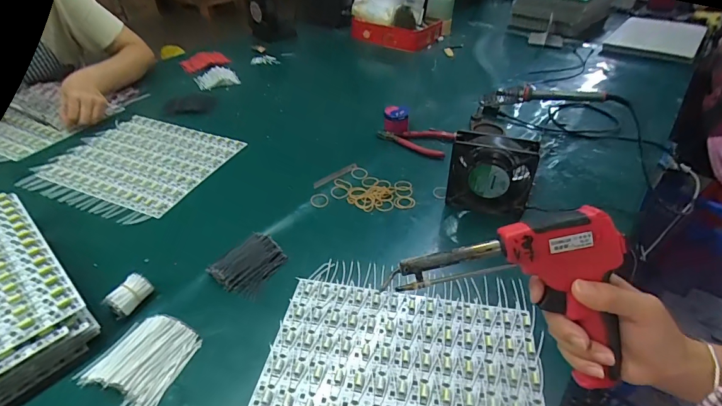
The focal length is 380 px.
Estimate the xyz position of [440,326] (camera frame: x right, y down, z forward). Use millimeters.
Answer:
(93, 146, 452)

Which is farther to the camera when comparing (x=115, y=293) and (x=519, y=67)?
(x=519, y=67)

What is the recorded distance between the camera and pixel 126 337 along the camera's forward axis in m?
0.442

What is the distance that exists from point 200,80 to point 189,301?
689 mm

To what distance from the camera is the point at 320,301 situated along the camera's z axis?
1.592 feet

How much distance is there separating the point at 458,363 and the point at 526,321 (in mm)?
105

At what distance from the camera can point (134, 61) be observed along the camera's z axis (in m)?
0.921

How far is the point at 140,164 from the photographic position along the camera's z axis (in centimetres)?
70.8

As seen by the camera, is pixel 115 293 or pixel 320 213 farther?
pixel 320 213

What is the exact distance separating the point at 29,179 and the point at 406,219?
65.5 centimetres

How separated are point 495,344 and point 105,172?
2.287 ft

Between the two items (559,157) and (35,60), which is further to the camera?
(35,60)

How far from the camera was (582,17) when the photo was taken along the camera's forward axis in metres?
1.170

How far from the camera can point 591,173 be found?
2.190 ft

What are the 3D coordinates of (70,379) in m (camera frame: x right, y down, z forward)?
(-0.311, 0.189, 0.412)

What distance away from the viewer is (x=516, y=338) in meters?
0.438

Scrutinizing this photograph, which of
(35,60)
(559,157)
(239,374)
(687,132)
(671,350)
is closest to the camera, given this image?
(671,350)

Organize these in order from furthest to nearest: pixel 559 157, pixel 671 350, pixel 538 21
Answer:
pixel 538 21
pixel 559 157
pixel 671 350

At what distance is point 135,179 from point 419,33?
2.500 feet

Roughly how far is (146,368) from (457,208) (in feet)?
1.536

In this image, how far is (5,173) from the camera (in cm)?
67.6

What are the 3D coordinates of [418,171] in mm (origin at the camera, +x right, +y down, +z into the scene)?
(102, -57, 688)

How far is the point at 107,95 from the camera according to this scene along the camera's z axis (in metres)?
0.857
